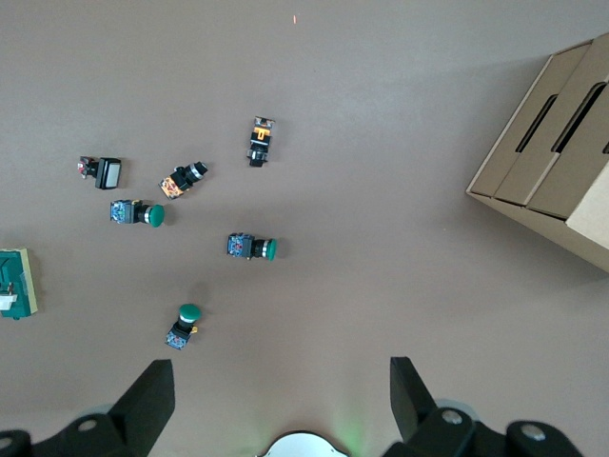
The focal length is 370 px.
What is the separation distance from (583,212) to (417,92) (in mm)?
312

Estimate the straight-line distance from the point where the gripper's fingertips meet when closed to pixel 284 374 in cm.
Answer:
57.5

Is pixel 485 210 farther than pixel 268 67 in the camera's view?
Yes

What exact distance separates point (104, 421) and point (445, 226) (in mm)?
602

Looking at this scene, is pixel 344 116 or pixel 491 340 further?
pixel 491 340

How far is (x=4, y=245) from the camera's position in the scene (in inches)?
25.49

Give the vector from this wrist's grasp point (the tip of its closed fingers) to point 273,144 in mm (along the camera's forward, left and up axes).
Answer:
(438, 43, 200)

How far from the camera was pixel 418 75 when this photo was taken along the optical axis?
0.574 m

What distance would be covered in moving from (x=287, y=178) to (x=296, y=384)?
1.277 feet

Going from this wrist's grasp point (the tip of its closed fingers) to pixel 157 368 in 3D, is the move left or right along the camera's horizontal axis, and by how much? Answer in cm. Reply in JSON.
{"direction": "left", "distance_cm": 4.5}

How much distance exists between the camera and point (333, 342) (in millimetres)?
679

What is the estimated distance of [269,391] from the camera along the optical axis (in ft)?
2.312

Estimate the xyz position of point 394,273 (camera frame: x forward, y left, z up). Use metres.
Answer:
(0.648, -0.154, -0.077)

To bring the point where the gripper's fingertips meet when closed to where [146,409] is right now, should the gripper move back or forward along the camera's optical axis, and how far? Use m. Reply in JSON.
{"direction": "back", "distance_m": 0.040}

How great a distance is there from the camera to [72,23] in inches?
22.30

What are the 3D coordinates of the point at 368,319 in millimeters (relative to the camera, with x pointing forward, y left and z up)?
(668, -112, -162)

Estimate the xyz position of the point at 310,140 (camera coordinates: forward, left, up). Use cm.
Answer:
(59.9, -0.6, 14.6)

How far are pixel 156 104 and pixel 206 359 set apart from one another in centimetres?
46.1

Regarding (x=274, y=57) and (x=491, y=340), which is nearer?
(x=274, y=57)

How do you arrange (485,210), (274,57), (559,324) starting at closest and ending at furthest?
(274,57) → (485,210) → (559,324)

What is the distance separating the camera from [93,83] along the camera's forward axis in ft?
1.919

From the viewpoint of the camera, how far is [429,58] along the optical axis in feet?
1.864

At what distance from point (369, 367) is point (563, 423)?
398mm

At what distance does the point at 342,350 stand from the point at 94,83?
0.621 m

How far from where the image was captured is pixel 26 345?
0.692 meters

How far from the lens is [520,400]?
0.699 metres

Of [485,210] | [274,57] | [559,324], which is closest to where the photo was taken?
[274,57]
